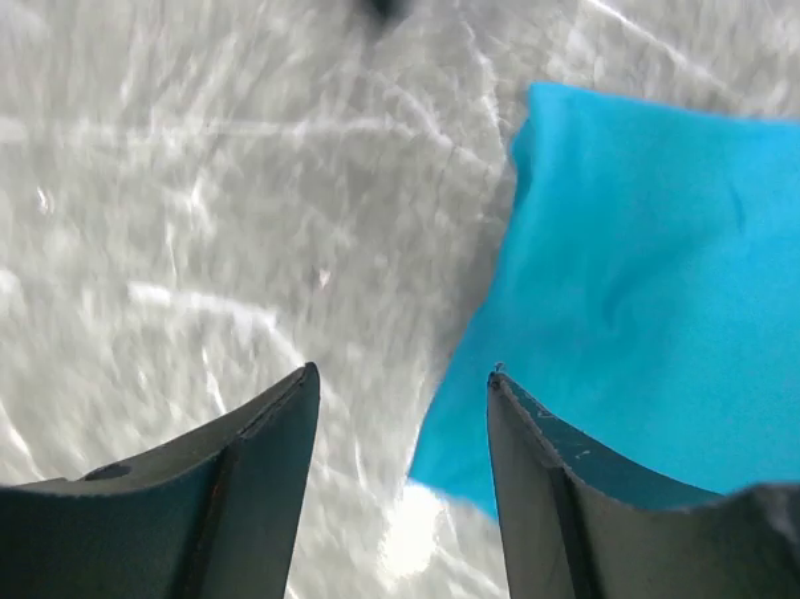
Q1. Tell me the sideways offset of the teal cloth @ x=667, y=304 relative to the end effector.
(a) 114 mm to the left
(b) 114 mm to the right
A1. (b) 114 mm to the right

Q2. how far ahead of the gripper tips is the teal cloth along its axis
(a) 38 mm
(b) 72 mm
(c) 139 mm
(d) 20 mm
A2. (b) 72 mm

